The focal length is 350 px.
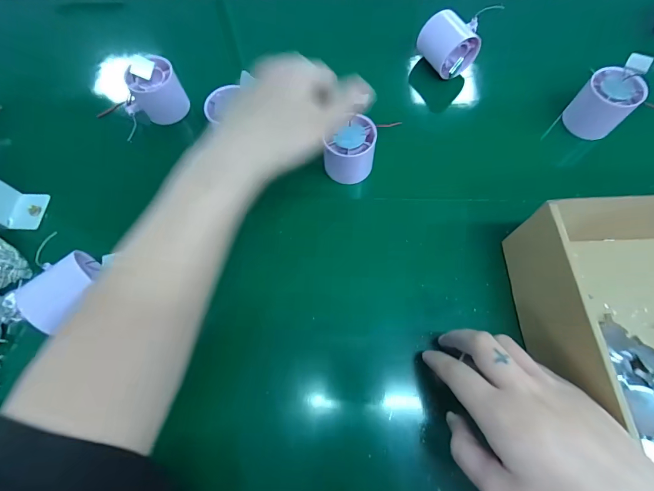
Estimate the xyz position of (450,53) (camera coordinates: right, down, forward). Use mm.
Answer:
(151, -233, 421)

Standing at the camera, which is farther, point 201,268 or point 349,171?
point 349,171

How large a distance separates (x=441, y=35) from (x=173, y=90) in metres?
0.322

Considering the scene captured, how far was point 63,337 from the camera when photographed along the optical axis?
0.191m

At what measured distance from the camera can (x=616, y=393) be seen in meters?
0.214

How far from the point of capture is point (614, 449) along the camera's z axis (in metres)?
0.187

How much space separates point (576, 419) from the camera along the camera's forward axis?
0.651 feet

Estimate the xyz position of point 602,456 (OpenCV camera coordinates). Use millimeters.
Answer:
(146, 112, 184)

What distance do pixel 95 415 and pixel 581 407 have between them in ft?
0.913

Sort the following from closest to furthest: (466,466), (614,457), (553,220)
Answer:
(614,457), (466,466), (553,220)

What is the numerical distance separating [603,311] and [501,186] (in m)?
0.518

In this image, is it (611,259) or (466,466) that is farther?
(611,259)

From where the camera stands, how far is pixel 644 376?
272mm

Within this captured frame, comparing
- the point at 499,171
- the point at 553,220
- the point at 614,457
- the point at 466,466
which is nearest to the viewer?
the point at 614,457

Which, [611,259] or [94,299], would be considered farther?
[611,259]

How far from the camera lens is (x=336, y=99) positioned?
0.868ft

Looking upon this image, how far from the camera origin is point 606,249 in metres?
0.392

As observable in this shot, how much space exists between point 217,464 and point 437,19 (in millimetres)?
572

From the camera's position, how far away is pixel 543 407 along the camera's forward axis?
20.3 cm

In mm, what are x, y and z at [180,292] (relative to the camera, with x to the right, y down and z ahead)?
(-96, 31, 227)

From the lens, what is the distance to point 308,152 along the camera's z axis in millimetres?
268

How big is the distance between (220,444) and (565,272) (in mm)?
382

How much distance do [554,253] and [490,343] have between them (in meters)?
0.086
